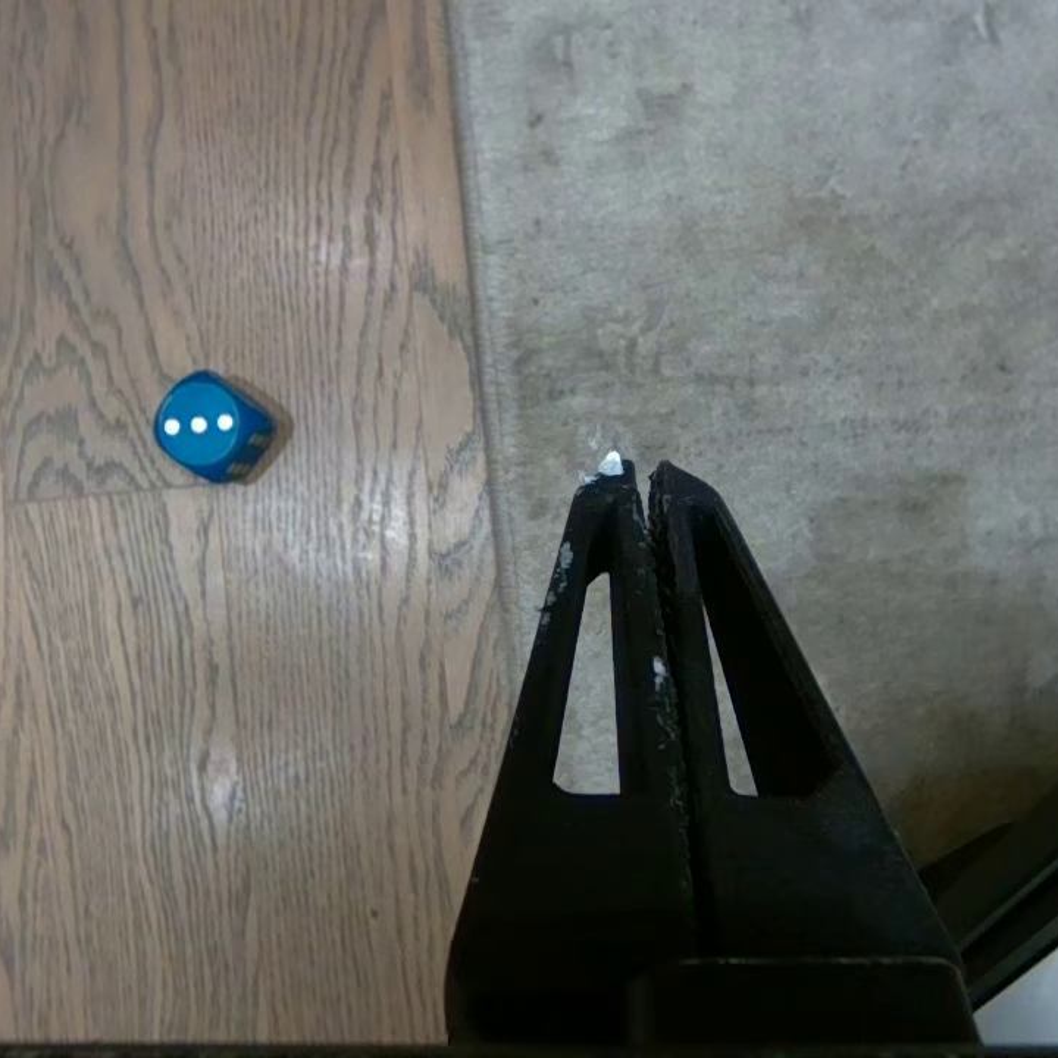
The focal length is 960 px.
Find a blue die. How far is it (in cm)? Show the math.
Position in the image: (212, 423)
Edges: (183, 465), (240, 392)
Apparent size = √((240 - 183)² + (465 - 392)²) = 93 px
Physical size ≈ 5.1 cm
Depth = focal length × physical size / apparent size = 960 × 5.1 / 93 = 52.6 cm
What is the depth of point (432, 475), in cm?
56.7
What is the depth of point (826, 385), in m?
0.56
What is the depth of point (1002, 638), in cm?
55.8
